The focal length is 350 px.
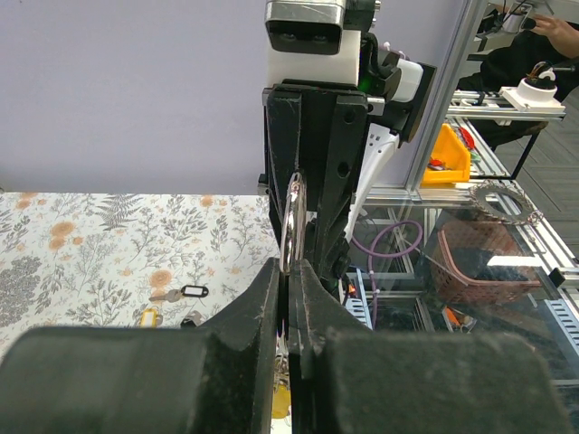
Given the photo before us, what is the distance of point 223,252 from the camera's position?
70.1 centimetres

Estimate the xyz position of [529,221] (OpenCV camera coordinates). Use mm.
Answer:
(557, 1, 814)

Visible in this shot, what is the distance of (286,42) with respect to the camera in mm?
202

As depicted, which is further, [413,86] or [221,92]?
[221,92]

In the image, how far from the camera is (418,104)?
54.0 cm

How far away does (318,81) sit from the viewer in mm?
224

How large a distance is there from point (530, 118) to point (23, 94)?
1.444 m

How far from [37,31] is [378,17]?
24.40 inches

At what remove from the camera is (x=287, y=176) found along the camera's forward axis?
227 mm

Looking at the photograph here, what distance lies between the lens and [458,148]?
89.4 cm

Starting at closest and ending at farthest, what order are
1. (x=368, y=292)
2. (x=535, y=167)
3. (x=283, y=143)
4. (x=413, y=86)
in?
1. (x=283, y=143)
2. (x=413, y=86)
3. (x=368, y=292)
4. (x=535, y=167)

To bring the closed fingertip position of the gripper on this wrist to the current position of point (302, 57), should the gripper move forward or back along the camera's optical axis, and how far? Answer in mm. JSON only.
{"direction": "forward", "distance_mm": 66}

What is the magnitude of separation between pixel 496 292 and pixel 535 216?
290 millimetres

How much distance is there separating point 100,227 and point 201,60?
40.1 centimetres

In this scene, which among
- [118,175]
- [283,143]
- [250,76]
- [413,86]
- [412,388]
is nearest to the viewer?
[412,388]

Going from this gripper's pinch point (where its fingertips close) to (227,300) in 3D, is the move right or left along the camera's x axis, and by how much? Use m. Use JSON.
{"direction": "left", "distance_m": 0.110}

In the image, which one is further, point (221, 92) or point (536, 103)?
point (536, 103)

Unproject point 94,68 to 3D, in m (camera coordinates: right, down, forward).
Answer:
(-0.385, -0.300, 0.679)

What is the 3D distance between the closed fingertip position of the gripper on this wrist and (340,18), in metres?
0.131

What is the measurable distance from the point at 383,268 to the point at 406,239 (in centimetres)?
10.9

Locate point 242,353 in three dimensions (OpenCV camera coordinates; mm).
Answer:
(-6, 16, 41)

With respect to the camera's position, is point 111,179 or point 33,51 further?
point 111,179

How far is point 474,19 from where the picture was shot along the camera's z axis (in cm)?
61.7

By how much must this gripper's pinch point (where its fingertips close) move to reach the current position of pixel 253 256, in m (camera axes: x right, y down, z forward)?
(-0.071, 0.050, 0.549)

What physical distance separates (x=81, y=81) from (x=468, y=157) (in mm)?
881

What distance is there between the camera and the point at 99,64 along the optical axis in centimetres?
67.4

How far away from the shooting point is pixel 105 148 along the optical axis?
0.797m
